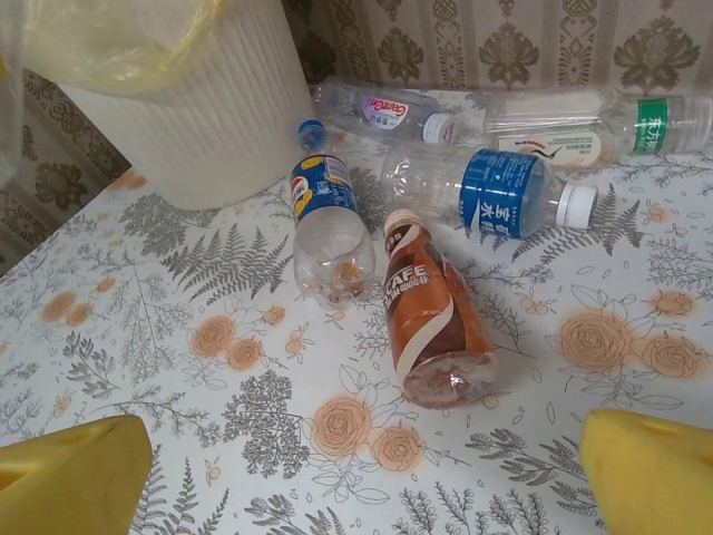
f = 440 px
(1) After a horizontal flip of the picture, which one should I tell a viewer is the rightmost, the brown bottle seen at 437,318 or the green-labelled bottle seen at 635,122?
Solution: The brown bottle
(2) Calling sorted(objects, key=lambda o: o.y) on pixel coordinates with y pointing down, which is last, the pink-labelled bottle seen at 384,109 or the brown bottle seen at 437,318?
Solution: The brown bottle
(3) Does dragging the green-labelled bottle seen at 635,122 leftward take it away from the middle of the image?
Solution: No
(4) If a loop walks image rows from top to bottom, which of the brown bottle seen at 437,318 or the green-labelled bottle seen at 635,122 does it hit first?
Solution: The green-labelled bottle
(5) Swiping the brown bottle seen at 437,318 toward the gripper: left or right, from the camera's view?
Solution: Left
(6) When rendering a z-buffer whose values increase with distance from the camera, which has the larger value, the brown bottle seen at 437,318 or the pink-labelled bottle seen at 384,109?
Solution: The pink-labelled bottle
